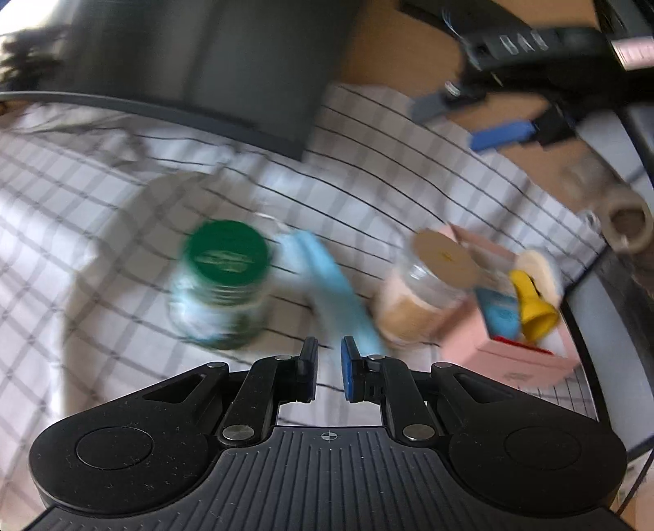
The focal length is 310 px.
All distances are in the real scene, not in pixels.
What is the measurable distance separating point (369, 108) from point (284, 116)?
15.9 centimetres

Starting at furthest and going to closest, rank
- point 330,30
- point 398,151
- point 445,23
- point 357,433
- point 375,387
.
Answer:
point 398,151 → point 445,23 → point 330,30 → point 375,387 → point 357,433

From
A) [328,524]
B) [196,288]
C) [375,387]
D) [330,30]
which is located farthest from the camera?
[330,30]

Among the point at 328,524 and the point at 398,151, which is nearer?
the point at 328,524

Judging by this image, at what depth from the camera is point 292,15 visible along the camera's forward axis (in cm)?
21.5

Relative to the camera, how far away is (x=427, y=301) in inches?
9.48

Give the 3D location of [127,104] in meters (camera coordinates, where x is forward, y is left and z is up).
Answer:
(0.277, 0.247, 0.203)

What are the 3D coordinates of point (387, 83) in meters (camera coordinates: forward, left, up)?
(0.357, -0.081, 0.252)

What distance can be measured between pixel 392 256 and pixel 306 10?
31.3cm

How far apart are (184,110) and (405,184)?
0.982ft

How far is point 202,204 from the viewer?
332mm

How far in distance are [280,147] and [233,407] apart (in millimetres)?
286

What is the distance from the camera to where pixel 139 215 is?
0.257m

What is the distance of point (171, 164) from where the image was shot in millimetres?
360

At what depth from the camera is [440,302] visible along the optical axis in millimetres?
239

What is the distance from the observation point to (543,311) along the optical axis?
0.302m

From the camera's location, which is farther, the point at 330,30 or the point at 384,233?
the point at 384,233

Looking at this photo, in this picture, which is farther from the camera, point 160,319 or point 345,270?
point 345,270

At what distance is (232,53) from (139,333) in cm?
27.9

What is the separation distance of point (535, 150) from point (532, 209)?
10.5 cm

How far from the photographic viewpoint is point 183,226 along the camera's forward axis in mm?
305

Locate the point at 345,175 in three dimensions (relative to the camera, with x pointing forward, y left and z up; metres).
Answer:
(0.382, -0.022, 0.120)

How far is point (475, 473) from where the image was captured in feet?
0.145
